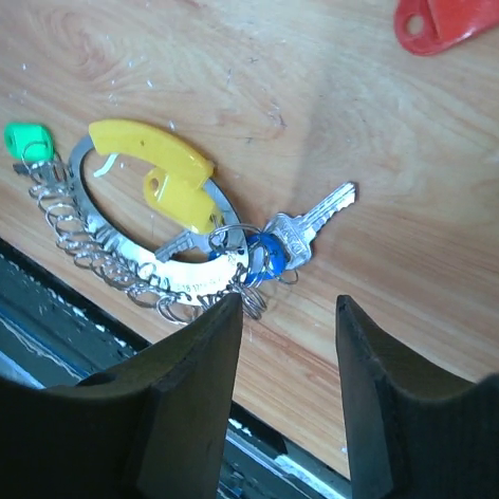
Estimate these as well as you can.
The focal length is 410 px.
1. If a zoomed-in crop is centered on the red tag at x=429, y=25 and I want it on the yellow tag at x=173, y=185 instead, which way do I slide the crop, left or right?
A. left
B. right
A
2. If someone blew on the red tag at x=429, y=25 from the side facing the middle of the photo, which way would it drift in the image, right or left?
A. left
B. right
B
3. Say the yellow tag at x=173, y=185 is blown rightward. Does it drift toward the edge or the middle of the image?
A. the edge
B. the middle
B
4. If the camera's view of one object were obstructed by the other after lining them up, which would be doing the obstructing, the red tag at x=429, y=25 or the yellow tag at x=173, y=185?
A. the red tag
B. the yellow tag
A
